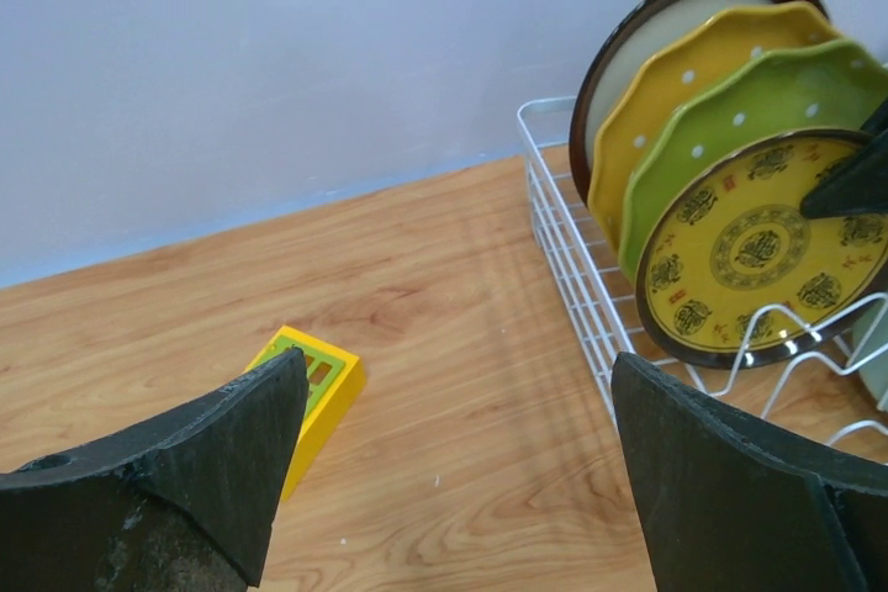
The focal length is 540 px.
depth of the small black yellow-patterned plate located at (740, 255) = 30 centimetres
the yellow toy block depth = 34 centimetres
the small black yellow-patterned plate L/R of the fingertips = right
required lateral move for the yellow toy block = left
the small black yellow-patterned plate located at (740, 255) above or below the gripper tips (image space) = above
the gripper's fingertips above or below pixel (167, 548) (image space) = above
